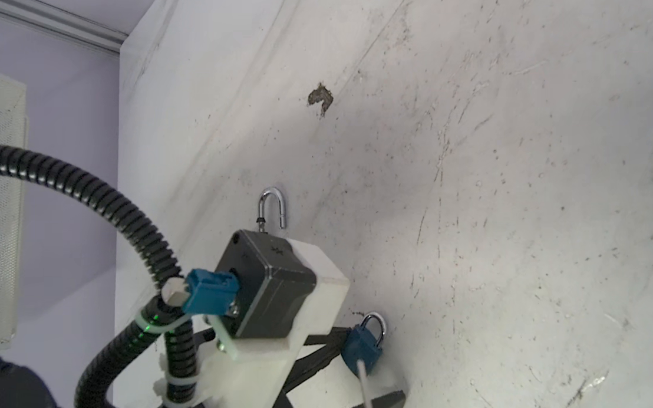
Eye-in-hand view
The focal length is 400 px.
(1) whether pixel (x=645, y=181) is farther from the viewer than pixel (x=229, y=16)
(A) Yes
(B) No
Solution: B
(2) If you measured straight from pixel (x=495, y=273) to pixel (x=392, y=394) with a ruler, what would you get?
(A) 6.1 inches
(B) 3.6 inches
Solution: B
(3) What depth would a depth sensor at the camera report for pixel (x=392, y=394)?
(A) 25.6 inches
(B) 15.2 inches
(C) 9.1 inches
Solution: C
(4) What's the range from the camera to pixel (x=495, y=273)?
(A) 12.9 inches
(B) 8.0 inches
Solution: B
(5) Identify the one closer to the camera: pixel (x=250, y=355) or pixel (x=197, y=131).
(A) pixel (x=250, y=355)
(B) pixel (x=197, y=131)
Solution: A
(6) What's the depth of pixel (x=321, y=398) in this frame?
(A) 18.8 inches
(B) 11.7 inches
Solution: B
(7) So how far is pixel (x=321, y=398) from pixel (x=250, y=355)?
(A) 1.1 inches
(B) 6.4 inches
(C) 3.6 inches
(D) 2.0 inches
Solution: B
